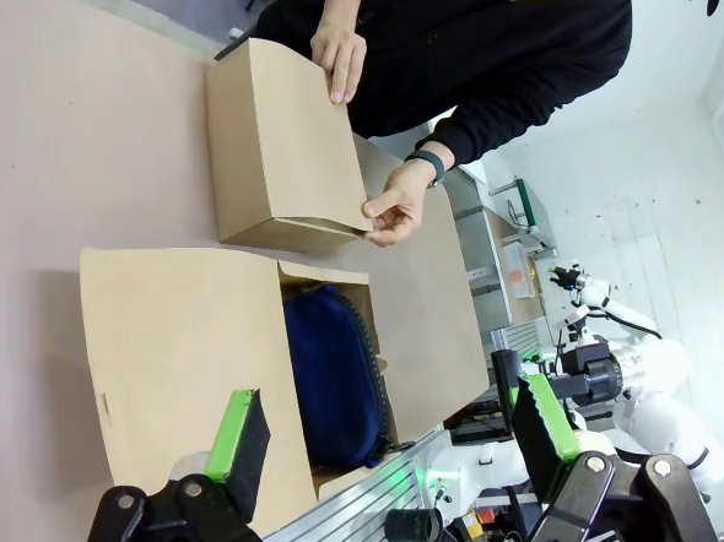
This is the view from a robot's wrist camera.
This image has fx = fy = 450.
lens-to-point at (506,17) distance ... 62.8 cm
closer: the pencil case at (333,377) or the box at (178,348) ... the box
the point at (296,163) observed depth ... 49.5 cm
dist the point at (506,17) to the box at (178,348) ... 68.5 cm
depth reading for the point at (690,240) ... 269.5 cm
